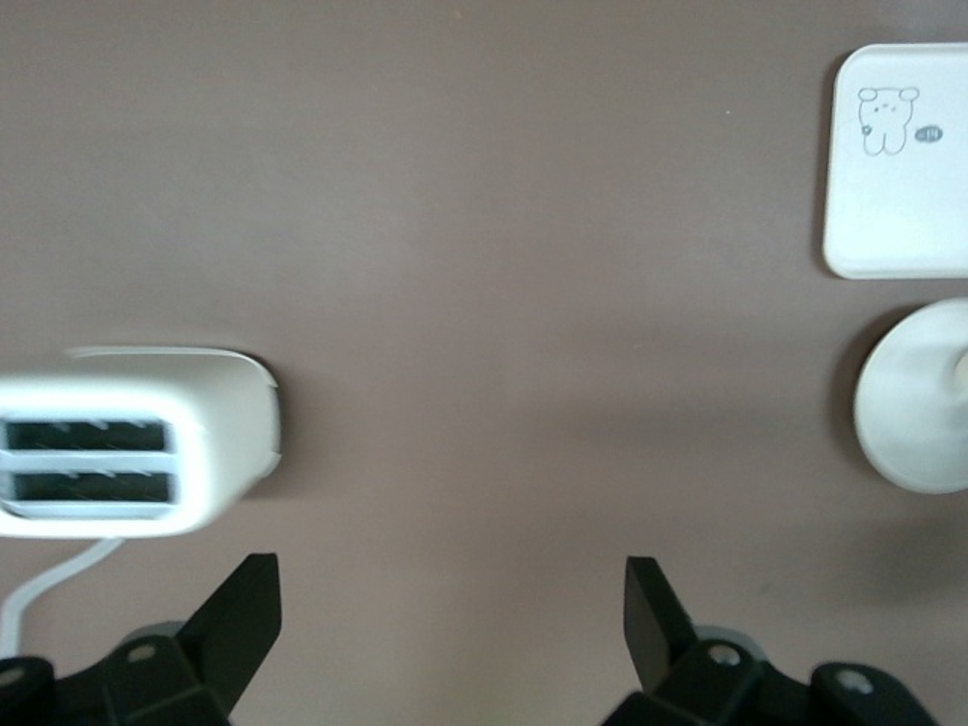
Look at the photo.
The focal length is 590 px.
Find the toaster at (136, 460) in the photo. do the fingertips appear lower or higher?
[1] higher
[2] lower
[2]

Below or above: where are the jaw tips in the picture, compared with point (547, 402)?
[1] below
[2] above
[1]

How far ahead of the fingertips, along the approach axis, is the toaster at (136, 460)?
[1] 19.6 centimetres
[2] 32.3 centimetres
[2]

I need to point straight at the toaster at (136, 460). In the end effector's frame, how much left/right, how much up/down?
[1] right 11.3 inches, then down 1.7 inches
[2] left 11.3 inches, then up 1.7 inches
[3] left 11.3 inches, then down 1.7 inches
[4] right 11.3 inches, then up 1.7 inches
[3]

